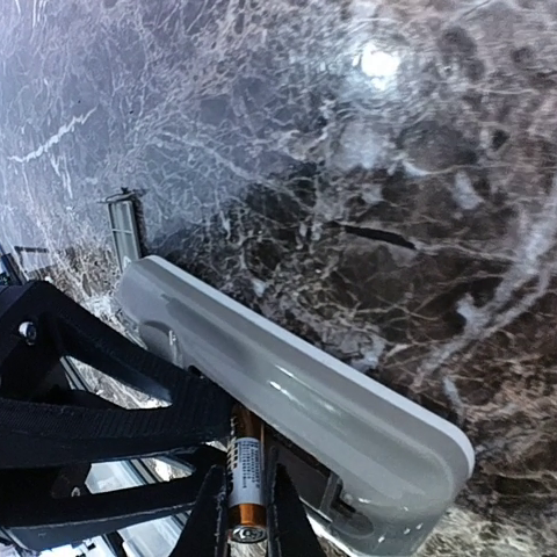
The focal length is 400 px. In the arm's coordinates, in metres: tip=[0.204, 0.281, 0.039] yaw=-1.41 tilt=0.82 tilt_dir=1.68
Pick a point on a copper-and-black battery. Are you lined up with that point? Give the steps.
Copper-and-black battery: pixel (247, 510)
Going straight down, the gripper lands at: (281, 455)
Gap right in the picture ≈ 0.010 m (measured in the arm's xy plane; from this camera angle, the point appears left of the landing spot)
Gap up in the picture ≈ 0.004 m
Picture right, in the arm's axes = (cos(yaw), sin(yaw)) = (cos(-1.41), sin(-1.41)) = (0.160, -0.987)
Picture up, in the arm's axes = (-sin(yaw), cos(yaw)) = (0.987, 0.160)
Move = gap right × picture right + gap up × picture up = 0.010 × (0.160, -0.987) + 0.004 × (0.987, 0.160) = (0.006, -0.009) m
Target = tip + move = (0.204, 0.281) + (0.006, -0.009) = (0.210, 0.272) m
Distance to move = √(0.006² + (-0.009)²) = 0.011 m
Lined up (within 0.02 m)? 0.011 < 0.02, so yes
